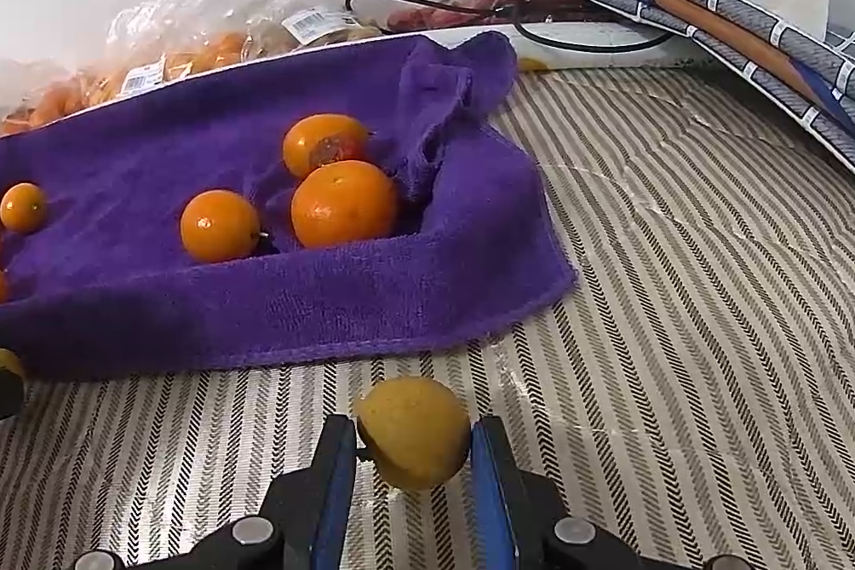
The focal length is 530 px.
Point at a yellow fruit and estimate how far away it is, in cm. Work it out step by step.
Position in the image: (416, 427)
Edges: (392, 378), (444, 484)
Apparent span = √((444 − 392)² + (484 − 378)²) = 118 px
Real span ≈ 2.8 cm
Distance = focal length × real span ÷ apparent span = 530 × 2.8 ÷ 118 = 12.6 cm
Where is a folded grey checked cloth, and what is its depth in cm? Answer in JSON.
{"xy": [787, 60], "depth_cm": 20.0}
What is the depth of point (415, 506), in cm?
13.4
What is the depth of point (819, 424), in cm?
12.7
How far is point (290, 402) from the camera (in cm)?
16.4
